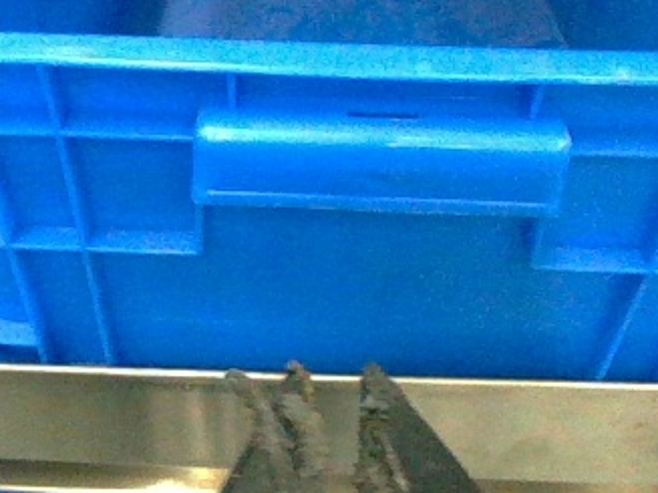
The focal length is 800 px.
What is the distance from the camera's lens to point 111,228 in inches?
10.57

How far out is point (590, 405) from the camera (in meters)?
0.321

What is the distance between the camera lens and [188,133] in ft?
0.768

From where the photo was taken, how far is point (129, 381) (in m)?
0.312

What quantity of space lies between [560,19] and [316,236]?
0.360 meters

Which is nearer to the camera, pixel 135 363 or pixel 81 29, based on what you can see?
pixel 135 363

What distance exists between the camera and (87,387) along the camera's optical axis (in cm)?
31.7

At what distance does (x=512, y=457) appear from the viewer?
1.126ft

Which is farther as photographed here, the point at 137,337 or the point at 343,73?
the point at 137,337

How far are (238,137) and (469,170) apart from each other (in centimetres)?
6.6

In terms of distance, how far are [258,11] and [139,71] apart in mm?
360

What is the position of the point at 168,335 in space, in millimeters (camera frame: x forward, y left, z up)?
(307, 62, -34)

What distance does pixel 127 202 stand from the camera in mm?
260

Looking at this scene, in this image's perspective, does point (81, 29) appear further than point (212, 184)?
Yes

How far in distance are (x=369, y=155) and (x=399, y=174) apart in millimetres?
11

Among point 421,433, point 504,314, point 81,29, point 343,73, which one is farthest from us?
point 81,29

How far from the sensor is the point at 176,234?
26.9cm

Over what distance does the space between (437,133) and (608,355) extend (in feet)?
0.436

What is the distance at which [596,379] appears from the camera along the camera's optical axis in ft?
1.057

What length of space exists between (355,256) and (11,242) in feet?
0.386

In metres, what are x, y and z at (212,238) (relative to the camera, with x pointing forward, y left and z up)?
(0.268, 0.039, 0.003)

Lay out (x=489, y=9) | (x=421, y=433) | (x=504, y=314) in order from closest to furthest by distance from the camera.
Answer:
(x=421, y=433)
(x=504, y=314)
(x=489, y=9)

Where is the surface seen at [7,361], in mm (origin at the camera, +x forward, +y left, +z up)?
(322, 132, -47)
